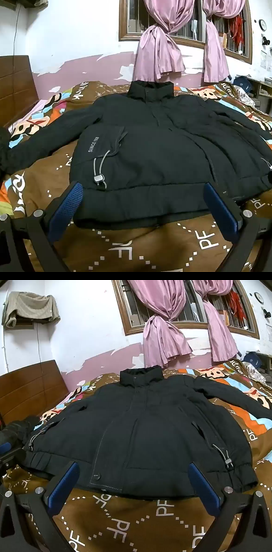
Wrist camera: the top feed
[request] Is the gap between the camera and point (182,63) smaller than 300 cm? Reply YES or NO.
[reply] YES
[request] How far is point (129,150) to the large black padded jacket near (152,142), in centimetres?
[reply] About 4.1 cm
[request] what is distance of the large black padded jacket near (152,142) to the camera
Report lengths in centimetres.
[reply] About 22.2 cm
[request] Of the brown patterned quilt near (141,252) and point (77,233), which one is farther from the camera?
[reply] Point (77,233)
